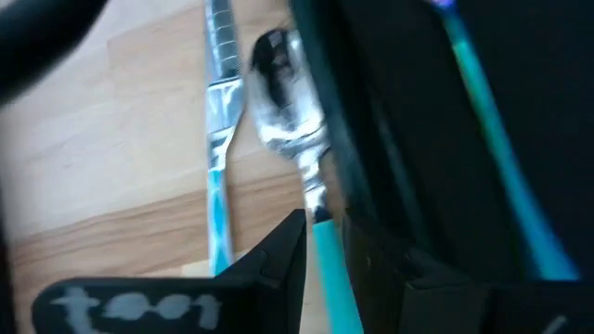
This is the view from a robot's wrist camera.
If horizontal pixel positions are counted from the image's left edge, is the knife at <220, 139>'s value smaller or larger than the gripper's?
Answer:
Smaller.
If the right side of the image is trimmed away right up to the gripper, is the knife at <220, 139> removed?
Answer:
No.
